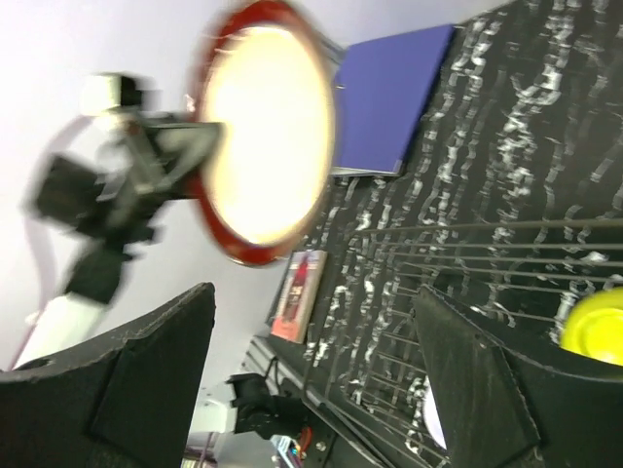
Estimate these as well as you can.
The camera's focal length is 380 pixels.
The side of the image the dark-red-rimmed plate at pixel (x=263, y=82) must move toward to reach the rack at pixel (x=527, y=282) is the right.
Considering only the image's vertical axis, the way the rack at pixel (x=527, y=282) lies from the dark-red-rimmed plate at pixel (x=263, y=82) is down.
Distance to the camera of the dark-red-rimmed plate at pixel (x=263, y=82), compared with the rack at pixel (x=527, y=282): closer.
